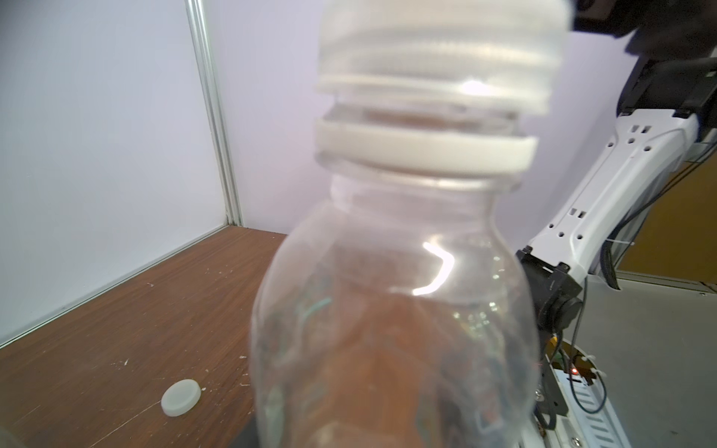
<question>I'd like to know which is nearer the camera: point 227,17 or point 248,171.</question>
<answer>point 227,17</answer>
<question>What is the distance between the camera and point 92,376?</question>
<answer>338 millimeters</answer>
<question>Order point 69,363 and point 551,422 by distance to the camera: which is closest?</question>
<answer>point 551,422</answer>
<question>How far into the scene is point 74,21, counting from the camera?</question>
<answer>405 millimeters</answer>
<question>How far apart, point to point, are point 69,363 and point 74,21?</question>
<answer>500 millimeters</answer>
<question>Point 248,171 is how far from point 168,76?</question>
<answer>245 millimeters</answer>
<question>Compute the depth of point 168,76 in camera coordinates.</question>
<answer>545 millimeters</answer>
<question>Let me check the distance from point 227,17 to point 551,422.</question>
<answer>888 millimeters</answer>
